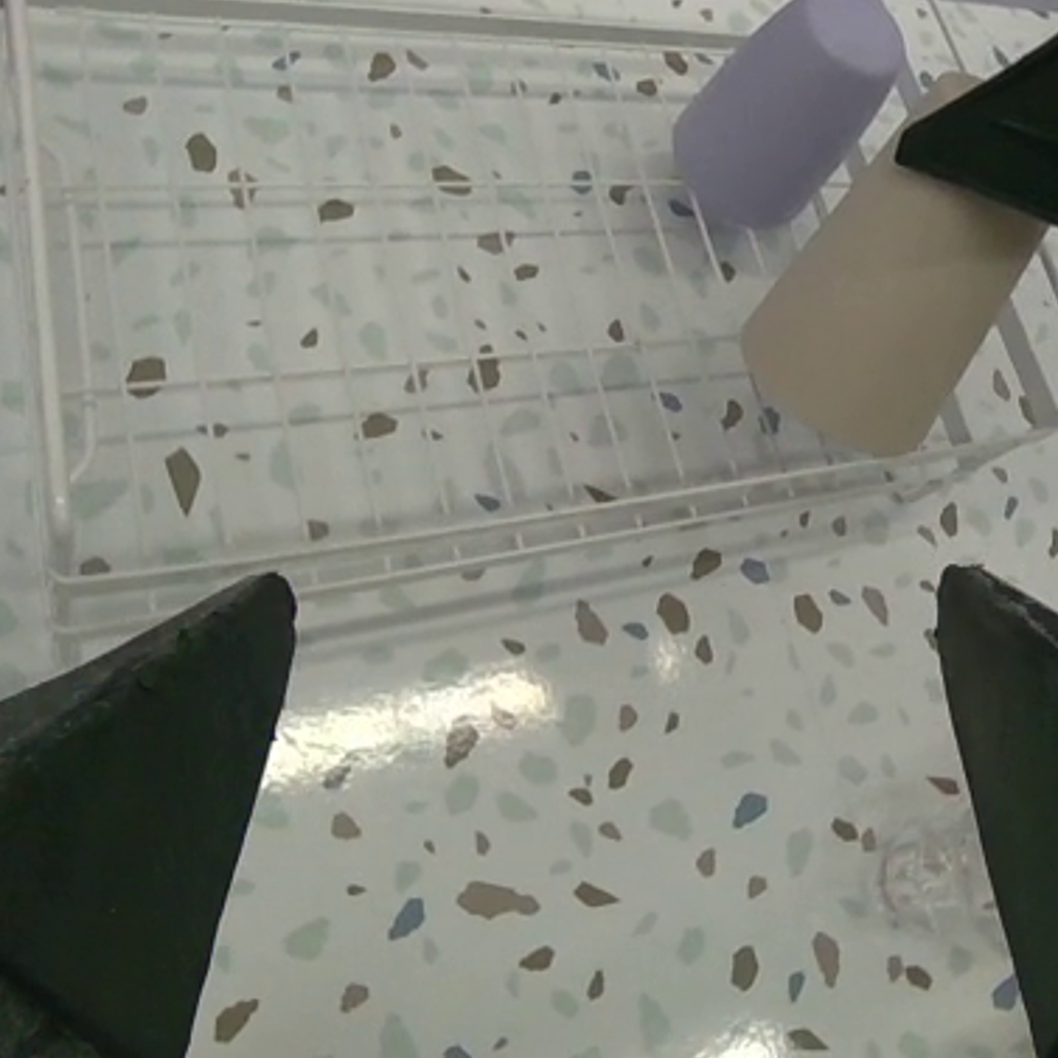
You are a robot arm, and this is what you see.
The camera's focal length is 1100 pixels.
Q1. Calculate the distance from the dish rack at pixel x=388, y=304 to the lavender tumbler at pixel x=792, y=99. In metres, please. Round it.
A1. 0.20 metres

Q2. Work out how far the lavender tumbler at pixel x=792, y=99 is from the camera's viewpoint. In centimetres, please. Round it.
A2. 48 centimetres

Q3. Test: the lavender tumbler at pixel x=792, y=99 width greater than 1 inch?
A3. Yes

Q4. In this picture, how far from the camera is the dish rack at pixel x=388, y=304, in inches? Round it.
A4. 19 inches

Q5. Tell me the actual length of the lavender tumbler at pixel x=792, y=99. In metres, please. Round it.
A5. 0.12 metres

